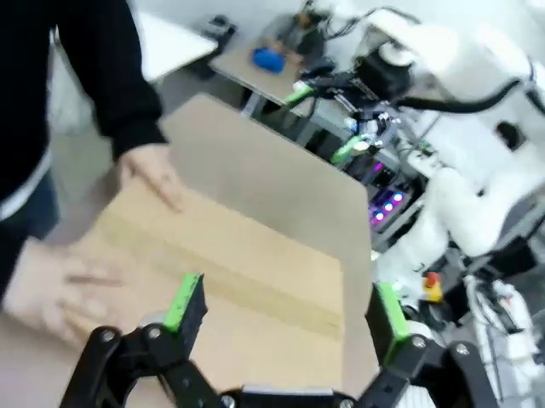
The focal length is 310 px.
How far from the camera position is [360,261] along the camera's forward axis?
0.677m

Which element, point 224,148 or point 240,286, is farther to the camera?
point 224,148

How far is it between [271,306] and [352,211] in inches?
19.43

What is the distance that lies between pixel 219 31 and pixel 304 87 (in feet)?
8.697

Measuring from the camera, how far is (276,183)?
0.730m

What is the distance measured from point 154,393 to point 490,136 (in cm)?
205.7

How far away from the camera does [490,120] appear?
2387mm

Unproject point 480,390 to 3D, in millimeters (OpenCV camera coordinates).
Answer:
(62, 55, 65)

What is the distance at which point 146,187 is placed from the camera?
1.321 ft

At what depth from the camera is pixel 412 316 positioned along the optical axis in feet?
2.421

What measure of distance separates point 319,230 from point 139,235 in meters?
0.424

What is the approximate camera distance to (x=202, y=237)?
0.394m

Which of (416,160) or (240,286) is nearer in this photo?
(240,286)

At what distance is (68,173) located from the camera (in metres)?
1.335

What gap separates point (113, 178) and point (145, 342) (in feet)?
1.581

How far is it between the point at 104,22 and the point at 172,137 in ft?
1.141

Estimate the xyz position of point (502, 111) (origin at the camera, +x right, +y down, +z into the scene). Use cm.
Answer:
(218.9, -92.3, 225.4)

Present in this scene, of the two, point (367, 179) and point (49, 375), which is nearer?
point (49, 375)

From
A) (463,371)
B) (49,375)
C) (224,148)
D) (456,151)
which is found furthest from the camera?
(456,151)

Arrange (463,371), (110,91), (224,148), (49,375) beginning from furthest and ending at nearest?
1. (224,148)
2. (110,91)
3. (49,375)
4. (463,371)

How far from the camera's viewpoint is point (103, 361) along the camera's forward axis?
0.266 ft

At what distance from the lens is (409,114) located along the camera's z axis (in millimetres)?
2307

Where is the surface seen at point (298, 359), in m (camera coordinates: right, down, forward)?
(0.030, 0.177, 0.330)
